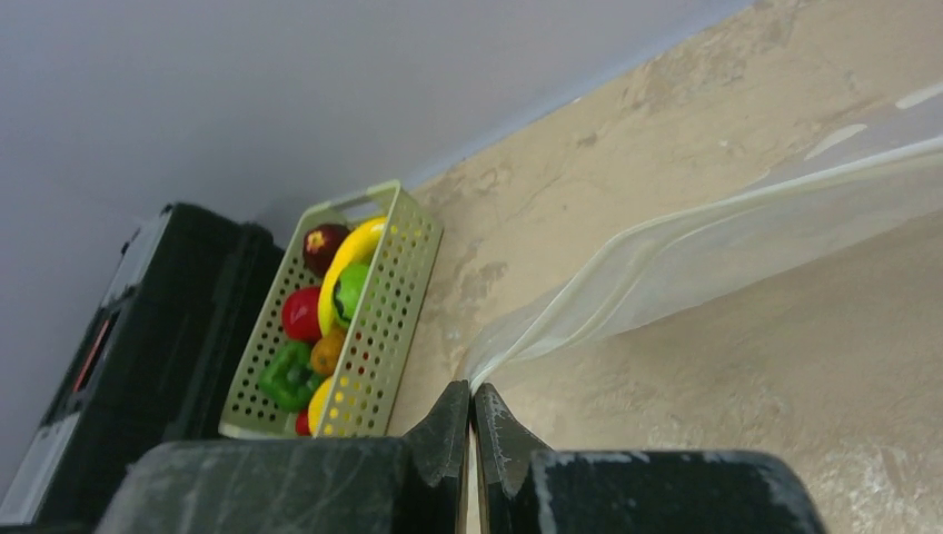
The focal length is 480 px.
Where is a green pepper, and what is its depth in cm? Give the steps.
Pixel: (289, 383)
Endpoints: (275, 401), (309, 355)
Apparent span = √((309 - 275)² + (401 - 355)²) = 57 px
Physical span ≈ 5.9 cm
Depth = focal length · physical span / apparent span = 480 · 5.9 / 57 = 49.7 cm
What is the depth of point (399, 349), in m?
0.506
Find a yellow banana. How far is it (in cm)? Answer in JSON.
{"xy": [358, 247], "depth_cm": 55.2}
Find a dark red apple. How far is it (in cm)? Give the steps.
Pixel: (323, 241)
Endpoints: (307, 268), (333, 224)
Apparent span = √((333 - 307)² + (268 - 224)²) = 51 px
Physical span ≈ 6.4 cm
Depth = focal length · physical span / apparent span = 480 · 6.4 / 51 = 60.2 cm
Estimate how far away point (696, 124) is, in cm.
41.3
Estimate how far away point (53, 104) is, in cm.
59.9
